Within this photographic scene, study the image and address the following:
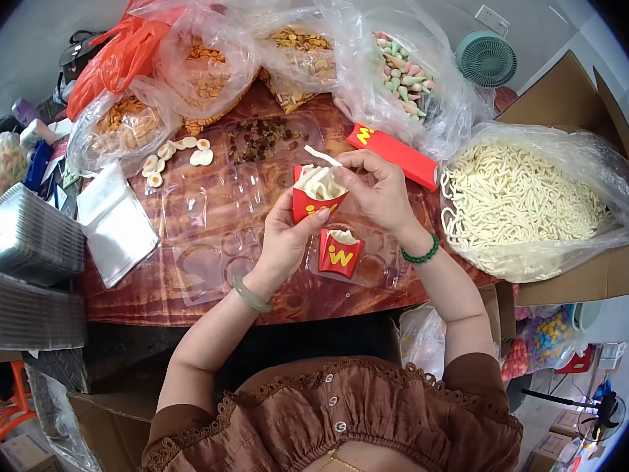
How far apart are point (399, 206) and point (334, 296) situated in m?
0.22

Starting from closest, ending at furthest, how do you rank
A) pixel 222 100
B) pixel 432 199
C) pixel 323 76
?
pixel 222 100
pixel 323 76
pixel 432 199

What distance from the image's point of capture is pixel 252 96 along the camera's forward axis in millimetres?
503

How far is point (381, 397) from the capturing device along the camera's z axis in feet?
0.70

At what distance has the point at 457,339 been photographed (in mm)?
284

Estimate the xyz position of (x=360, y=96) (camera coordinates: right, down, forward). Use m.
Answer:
(0.096, -0.285, 0.428)

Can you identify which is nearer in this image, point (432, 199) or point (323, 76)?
point (323, 76)

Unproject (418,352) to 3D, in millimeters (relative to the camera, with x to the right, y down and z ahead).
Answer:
(339, 372, 661)

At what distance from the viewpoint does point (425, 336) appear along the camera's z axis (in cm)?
68.2

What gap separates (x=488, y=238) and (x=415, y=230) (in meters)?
0.34

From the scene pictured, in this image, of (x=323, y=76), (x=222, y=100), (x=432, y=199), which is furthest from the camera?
(x=432, y=199)

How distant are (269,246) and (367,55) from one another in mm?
421

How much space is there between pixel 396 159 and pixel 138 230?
563 mm

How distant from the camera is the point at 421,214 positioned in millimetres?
500

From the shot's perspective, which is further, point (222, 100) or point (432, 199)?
point (432, 199)

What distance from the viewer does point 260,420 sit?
0.19m

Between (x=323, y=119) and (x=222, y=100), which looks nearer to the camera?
(x=222, y=100)

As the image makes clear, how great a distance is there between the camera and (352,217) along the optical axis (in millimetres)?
469

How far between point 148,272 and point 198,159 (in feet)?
0.83

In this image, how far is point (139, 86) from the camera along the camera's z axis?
327 millimetres

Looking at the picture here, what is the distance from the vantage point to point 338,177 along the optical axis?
28.8 centimetres

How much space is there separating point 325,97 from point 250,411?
0.63m

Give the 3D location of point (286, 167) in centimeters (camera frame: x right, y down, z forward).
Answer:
(-5.6, -13.7, 46.9)
